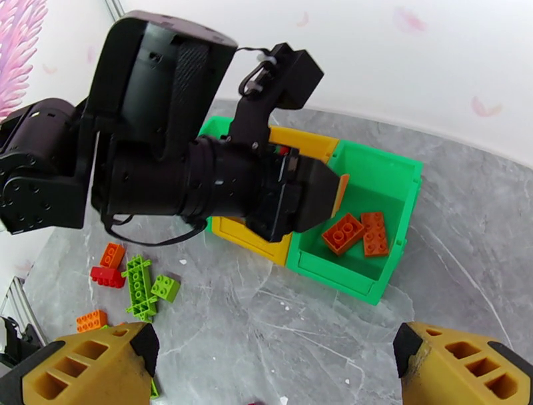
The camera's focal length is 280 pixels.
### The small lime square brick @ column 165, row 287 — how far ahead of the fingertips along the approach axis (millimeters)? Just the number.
212

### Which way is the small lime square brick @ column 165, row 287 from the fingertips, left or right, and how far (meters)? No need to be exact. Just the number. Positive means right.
-0.15

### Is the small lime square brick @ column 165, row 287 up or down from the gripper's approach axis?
down

